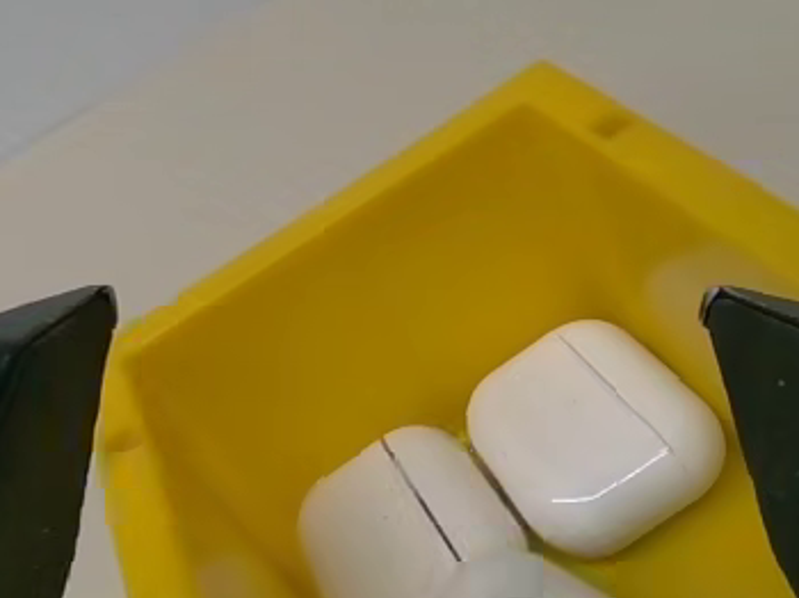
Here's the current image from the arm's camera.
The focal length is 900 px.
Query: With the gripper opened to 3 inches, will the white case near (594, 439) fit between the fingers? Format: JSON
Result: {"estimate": true}
